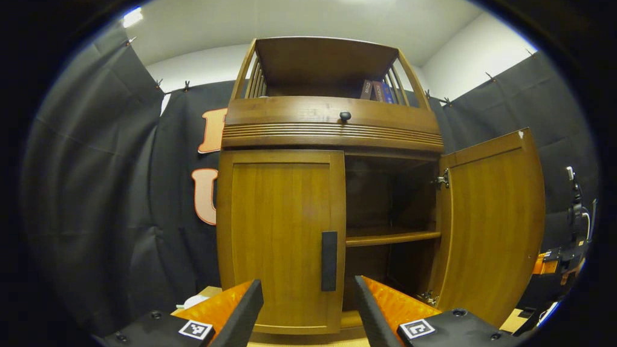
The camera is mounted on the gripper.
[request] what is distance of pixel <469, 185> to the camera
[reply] 13.1 in
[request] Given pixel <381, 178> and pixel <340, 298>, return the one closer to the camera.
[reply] pixel <340, 298>
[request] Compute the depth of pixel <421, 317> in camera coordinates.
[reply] 2.5 in
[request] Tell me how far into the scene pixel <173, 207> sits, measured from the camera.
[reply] 34.6 in
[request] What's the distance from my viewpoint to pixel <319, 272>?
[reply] 15.1 in
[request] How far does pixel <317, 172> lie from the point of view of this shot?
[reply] 17.1 in
